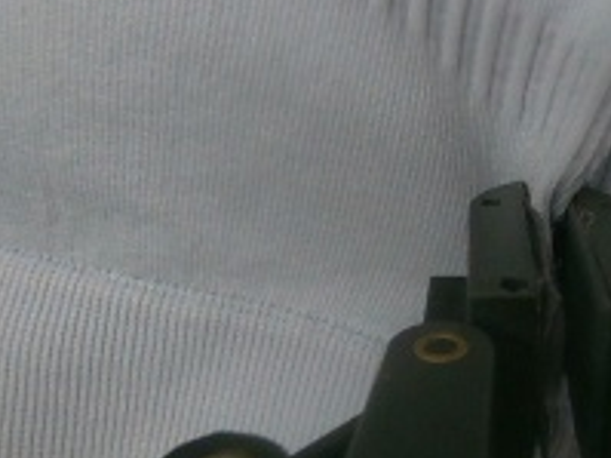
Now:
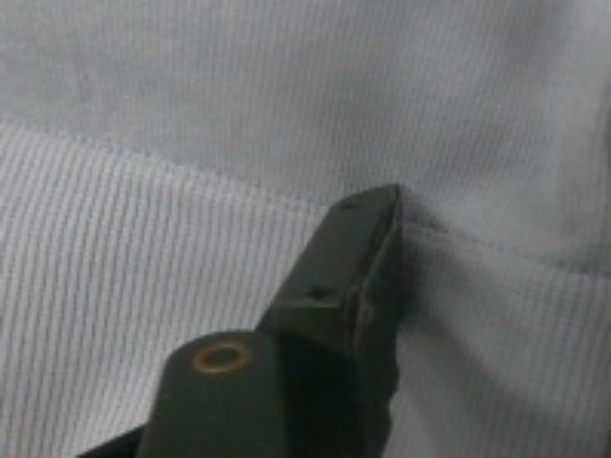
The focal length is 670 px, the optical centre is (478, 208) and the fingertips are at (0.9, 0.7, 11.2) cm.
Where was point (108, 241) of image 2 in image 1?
[73, 352]
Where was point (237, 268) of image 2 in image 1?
[195, 374]
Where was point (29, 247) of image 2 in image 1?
[0, 360]
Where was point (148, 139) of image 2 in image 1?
[109, 258]
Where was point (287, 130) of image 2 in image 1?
[243, 243]
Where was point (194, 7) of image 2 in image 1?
[158, 142]
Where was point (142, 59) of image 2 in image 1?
[107, 188]
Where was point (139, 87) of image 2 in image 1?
[103, 212]
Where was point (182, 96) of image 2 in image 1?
[144, 219]
